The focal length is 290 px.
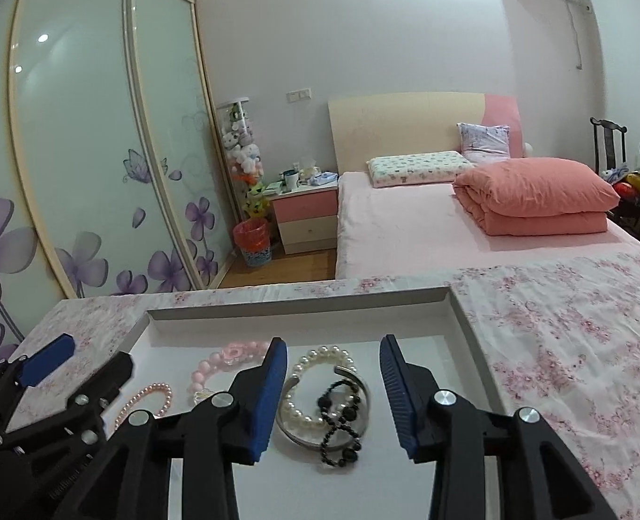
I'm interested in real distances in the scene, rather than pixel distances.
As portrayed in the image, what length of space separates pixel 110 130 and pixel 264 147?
4.050 ft

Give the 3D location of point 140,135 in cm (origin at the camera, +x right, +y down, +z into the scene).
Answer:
(-94.2, -65.4, 119.8)

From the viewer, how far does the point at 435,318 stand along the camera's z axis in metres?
0.237

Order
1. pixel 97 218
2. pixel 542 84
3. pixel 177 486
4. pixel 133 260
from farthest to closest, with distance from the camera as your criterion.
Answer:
pixel 542 84, pixel 133 260, pixel 97 218, pixel 177 486

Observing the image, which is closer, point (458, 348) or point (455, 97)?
point (458, 348)

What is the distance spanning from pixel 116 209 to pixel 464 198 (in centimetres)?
161.9

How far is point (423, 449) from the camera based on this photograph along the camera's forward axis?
55mm

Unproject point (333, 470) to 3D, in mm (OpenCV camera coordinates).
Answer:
(7, 130, 145)

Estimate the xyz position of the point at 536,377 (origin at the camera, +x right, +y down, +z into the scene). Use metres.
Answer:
(0.166, 0.090, 0.163)

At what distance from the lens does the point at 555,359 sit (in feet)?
0.548

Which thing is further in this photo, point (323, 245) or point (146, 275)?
point (323, 245)

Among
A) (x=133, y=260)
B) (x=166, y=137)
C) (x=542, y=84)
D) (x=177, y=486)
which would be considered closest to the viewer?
(x=177, y=486)

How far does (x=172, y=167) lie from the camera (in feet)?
4.815

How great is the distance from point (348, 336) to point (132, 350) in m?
0.228

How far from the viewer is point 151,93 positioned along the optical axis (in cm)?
122.1

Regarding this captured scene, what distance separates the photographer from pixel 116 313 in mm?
361

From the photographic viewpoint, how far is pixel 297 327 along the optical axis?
0.853ft

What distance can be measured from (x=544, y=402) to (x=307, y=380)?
0.186 meters

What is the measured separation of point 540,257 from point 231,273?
186.3 cm

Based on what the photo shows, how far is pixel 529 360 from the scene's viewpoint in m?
0.179

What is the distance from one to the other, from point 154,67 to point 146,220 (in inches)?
36.66

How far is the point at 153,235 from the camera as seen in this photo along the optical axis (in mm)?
1321

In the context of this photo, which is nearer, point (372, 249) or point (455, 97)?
point (372, 249)
